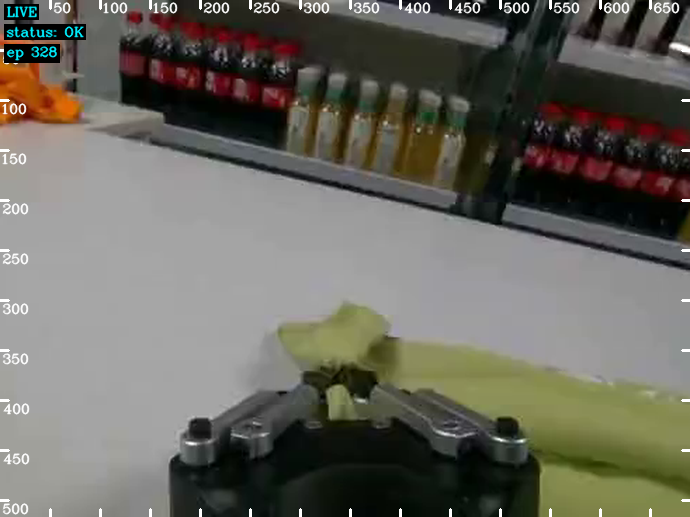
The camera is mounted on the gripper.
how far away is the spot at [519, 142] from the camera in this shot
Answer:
roughly 99.5 centimeters
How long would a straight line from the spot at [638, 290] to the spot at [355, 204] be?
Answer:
roughly 32.5 centimeters
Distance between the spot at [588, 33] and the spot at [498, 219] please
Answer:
roughly 45.5 centimeters
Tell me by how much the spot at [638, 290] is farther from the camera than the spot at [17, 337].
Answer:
roughly 31.3 centimeters
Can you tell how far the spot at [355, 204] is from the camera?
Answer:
roughly 57.5 centimeters
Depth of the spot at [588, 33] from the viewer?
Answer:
roughly 106.0 centimeters
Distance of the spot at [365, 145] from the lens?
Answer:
roughly 111.8 centimeters
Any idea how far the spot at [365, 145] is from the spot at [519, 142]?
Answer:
roughly 33.7 centimeters
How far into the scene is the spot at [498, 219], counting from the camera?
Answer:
roughly 105.1 centimeters
